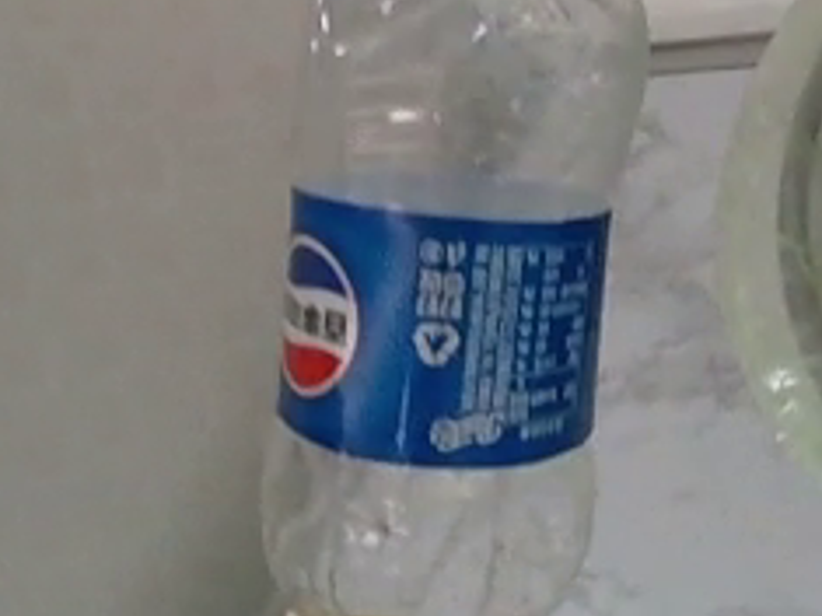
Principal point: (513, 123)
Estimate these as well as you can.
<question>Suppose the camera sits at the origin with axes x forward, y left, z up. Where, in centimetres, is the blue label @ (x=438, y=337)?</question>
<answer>(22.1, 1.2, -3.4)</answer>
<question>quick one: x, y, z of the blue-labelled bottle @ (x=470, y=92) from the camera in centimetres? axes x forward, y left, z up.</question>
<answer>(22.7, 0.7, 0.5)</answer>
